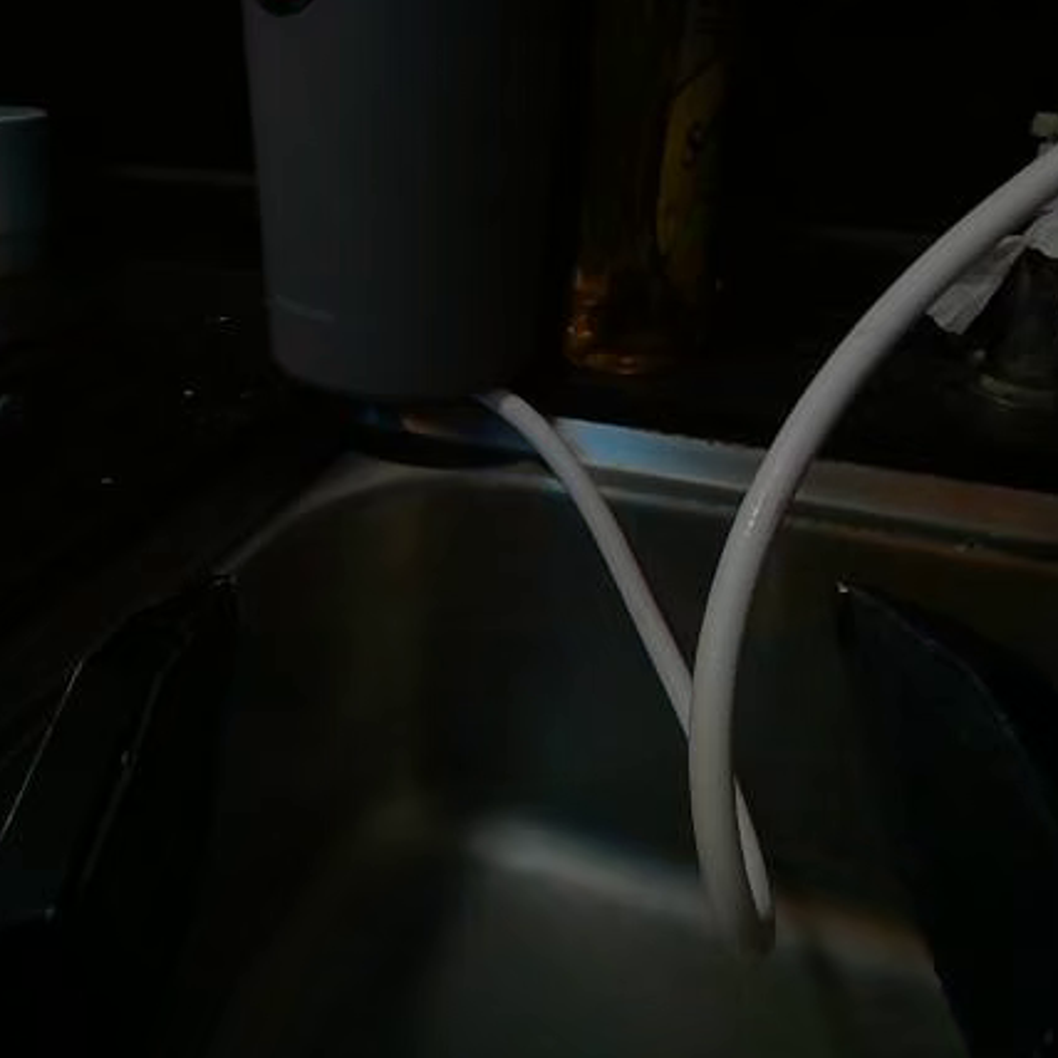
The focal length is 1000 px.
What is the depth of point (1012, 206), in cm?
25.3
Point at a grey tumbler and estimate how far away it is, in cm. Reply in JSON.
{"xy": [397, 125], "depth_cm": 34.5}
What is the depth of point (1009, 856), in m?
0.08
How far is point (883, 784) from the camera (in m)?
0.10
